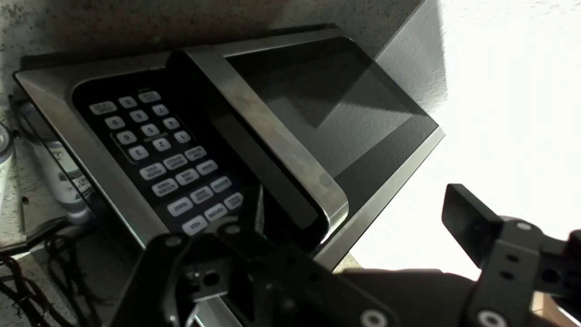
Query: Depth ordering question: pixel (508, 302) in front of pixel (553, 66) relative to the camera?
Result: Yes.
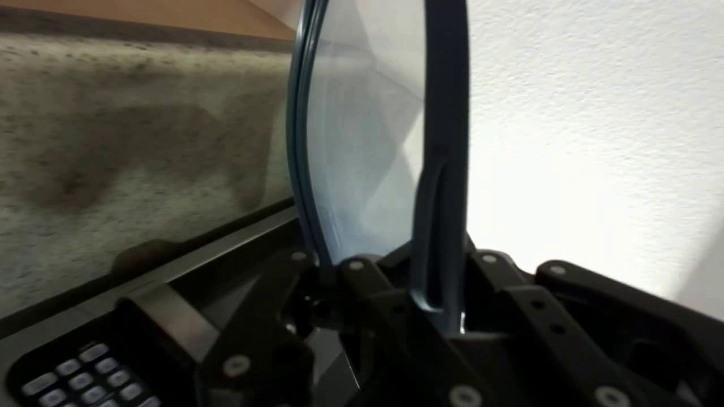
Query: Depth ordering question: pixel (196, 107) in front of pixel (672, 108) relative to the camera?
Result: Yes.
